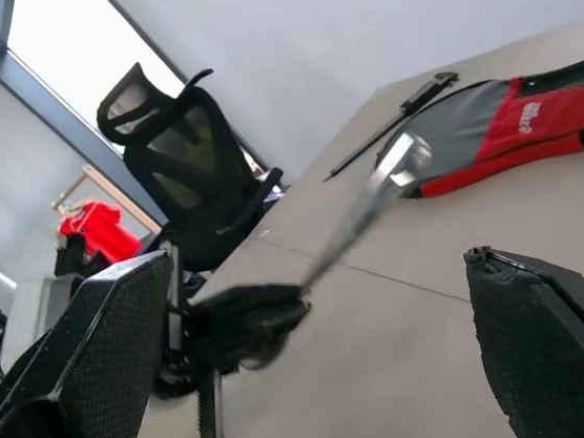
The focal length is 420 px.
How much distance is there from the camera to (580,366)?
61mm

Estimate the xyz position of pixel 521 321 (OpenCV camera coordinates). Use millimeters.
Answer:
(42, 19, 76)

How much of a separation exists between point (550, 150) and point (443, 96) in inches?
10.44

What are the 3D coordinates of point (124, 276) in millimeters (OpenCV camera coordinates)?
(-32, 11, 77)

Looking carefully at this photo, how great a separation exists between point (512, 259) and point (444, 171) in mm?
349

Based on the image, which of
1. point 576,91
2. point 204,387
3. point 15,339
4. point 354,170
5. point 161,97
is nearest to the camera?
point 15,339

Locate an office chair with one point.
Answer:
(184, 159)

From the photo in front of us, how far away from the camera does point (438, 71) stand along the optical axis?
67.2 centimetres

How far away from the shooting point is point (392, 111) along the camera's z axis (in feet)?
2.239

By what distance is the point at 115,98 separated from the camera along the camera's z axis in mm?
1127

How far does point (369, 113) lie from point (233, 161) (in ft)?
1.471

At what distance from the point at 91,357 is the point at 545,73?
481mm

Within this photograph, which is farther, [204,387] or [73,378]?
[204,387]

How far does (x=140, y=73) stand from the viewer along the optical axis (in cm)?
107.1

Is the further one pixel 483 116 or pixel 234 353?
pixel 483 116

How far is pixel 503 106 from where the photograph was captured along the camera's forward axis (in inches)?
16.49

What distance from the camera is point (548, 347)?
2.70 inches

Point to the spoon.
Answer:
[368,205]

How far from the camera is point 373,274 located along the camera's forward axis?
399mm
